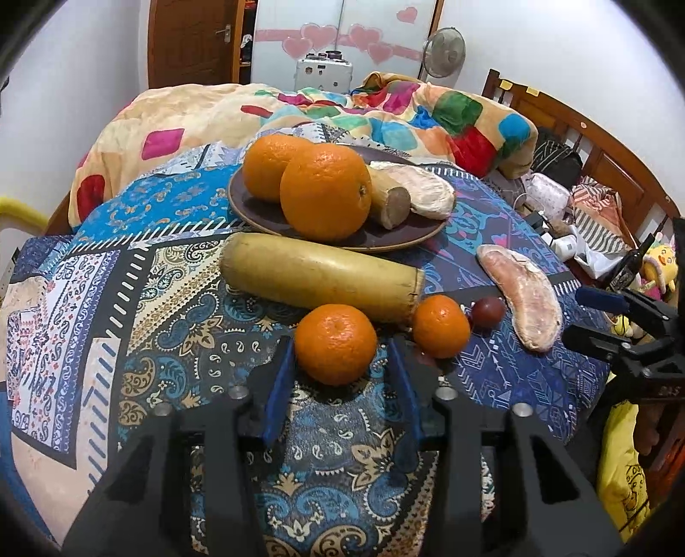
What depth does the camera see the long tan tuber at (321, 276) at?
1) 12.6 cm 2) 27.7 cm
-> 1
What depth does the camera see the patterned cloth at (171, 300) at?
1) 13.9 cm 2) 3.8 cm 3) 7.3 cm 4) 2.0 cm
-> 1
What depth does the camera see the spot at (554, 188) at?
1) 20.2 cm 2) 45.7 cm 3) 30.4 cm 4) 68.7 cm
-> 4
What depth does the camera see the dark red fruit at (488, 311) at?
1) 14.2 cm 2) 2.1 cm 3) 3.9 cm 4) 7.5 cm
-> 1
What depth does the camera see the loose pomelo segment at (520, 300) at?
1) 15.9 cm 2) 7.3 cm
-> 1
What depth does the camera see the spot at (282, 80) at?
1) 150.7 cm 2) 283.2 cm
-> 1
